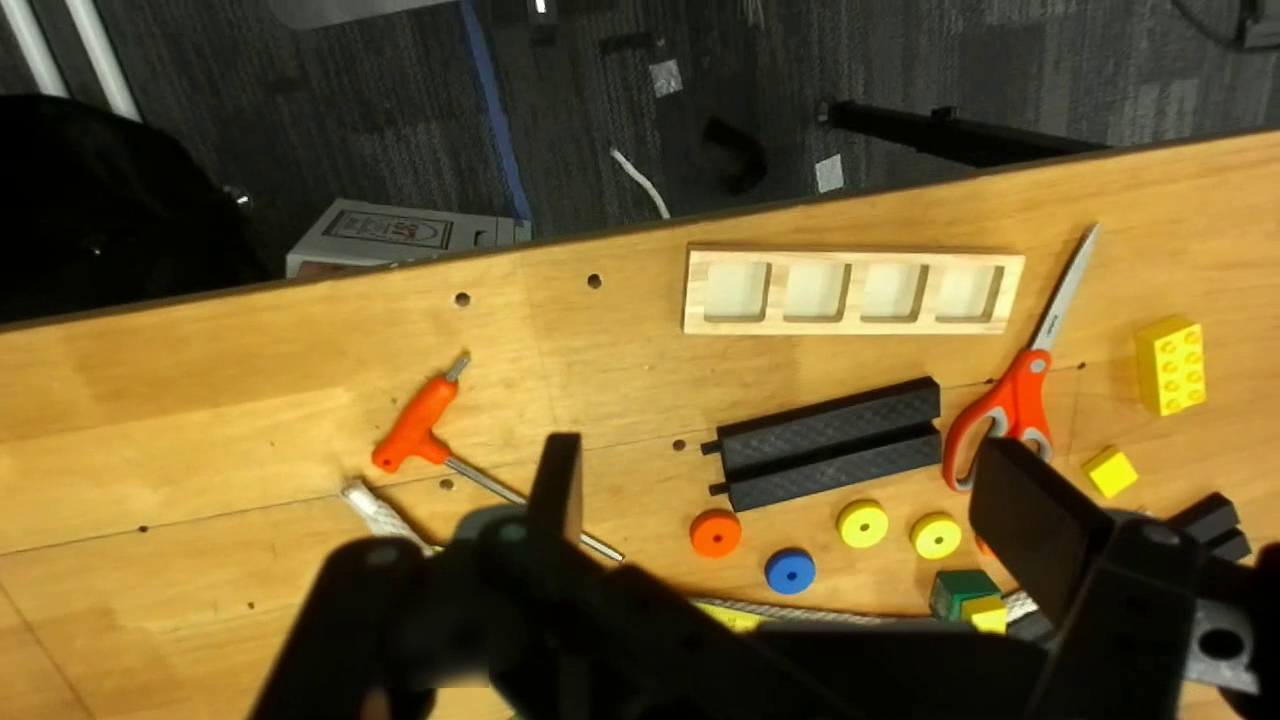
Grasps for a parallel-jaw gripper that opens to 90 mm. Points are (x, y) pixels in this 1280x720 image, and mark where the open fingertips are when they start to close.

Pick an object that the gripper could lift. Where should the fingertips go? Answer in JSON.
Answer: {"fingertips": [[839, 341], [860, 229]]}

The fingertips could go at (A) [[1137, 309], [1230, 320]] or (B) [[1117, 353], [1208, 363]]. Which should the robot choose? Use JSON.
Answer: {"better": "B", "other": "slips"}

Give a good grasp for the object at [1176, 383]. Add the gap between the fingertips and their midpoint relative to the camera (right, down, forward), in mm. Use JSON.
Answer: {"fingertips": [[1122, 384], [1207, 353]], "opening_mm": 62, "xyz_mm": [369, 4, 519]}

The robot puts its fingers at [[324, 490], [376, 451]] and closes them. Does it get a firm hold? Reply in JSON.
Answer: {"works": false, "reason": "slips"}

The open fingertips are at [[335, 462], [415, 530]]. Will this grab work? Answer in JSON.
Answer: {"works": true}

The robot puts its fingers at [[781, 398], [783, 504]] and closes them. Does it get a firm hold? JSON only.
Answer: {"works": true}

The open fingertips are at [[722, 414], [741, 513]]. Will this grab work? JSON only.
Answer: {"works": false, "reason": "off_balance"}

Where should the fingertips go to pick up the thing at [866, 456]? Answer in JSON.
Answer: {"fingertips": [[845, 381], [851, 488]]}

